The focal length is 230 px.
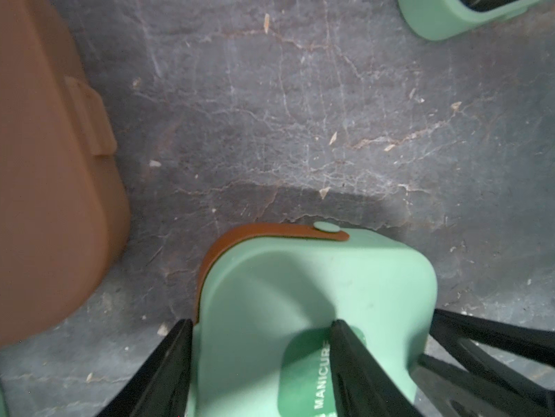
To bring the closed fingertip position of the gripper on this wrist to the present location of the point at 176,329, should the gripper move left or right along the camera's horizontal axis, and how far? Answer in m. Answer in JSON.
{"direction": "left", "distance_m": 0.029}

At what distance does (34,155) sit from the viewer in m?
0.05

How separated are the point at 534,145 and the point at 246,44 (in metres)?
0.19

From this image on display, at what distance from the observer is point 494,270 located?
6.64 inches

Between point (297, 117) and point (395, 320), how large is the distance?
0.09m

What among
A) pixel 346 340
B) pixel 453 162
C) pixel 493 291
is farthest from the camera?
pixel 493 291

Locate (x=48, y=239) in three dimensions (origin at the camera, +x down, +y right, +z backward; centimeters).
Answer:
(0.8, -6.2, -5.8)

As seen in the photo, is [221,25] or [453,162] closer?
[221,25]

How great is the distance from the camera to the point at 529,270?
0.597 ft

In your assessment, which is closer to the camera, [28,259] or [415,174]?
[28,259]

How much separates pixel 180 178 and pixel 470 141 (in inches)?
6.21

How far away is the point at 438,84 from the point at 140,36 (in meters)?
0.14

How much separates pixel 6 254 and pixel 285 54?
0.11 metres

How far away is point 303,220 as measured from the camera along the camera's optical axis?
113mm

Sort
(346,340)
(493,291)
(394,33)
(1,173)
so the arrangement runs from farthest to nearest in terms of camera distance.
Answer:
1. (493,291)
2. (394,33)
3. (346,340)
4. (1,173)

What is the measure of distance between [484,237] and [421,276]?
0.08 metres

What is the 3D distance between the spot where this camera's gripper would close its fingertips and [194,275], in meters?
0.04

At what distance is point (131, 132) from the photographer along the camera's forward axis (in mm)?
82

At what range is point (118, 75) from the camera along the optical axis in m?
0.08

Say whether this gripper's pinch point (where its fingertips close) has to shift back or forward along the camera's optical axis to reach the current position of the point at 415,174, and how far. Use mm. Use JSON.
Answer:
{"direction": "forward", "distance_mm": 35}

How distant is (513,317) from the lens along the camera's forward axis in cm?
18.7

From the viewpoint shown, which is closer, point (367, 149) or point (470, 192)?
point (367, 149)

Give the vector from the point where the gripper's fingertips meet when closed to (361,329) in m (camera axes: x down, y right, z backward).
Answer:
(-0.001, 0.043, -0.006)

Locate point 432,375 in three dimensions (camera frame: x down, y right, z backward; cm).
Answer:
(6.8, 6.7, -10.9)

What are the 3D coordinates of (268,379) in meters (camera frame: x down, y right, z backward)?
(0.061, -0.004, -0.090)

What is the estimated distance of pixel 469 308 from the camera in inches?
6.59

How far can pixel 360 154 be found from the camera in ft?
0.38
